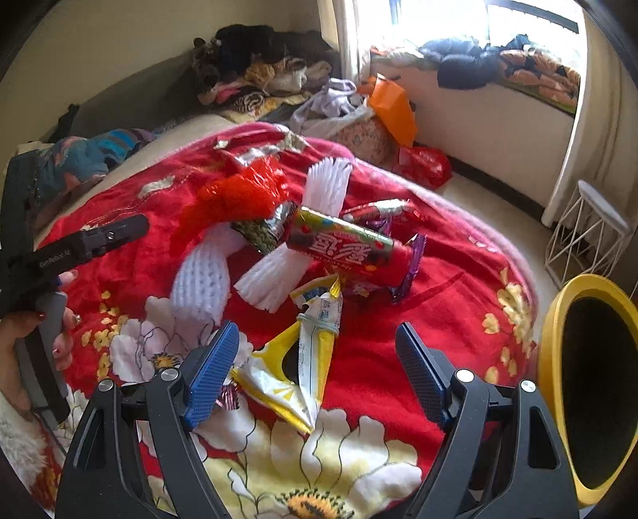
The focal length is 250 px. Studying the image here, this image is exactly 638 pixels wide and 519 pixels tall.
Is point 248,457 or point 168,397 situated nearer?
point 168,397

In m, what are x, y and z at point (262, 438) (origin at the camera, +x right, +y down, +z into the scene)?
(-0.035, 0.112, 0.123)

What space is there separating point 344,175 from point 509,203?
1.43 meters

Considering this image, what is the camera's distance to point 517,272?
0.21 metres

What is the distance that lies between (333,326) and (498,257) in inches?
7.55

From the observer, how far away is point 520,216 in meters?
0.99

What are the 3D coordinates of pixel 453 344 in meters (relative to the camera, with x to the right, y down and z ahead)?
(0.104, 0.063, 0.159)

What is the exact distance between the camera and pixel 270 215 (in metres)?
0.21

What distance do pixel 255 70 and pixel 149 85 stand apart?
972 mm

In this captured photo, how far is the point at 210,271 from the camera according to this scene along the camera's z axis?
0.602 ft

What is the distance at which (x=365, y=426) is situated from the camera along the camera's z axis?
0.426 feet

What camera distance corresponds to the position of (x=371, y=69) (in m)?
1.35

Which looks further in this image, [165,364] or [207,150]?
[207,150]

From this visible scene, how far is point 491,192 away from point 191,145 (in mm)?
1531

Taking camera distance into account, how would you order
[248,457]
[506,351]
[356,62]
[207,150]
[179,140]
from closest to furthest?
1. [248,457]
2. [506,351]
3. [207,150]
4. [179,140]
5. [356,62]

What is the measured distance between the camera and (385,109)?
1142 mm

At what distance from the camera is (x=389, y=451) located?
4.71 inches

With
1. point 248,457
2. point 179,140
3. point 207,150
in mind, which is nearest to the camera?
point 248,457

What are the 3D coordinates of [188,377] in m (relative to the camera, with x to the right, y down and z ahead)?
(-0.047, 0.042, 0.073)

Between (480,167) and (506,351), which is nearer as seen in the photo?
(506,351)

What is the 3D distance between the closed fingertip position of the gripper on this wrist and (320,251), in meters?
0.07

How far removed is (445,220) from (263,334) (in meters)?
0.23

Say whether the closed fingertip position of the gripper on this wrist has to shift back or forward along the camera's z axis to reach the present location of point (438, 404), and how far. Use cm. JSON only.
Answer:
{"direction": "back", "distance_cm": 6.4}

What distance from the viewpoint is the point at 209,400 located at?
7.7 centimetres

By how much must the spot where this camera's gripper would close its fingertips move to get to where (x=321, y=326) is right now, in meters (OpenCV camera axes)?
(0.001, 0.008, 0.035)

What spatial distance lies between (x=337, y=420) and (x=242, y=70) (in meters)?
1.78

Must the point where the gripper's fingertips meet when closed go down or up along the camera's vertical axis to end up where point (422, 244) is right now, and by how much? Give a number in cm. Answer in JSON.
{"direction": "up", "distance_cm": 5.2}
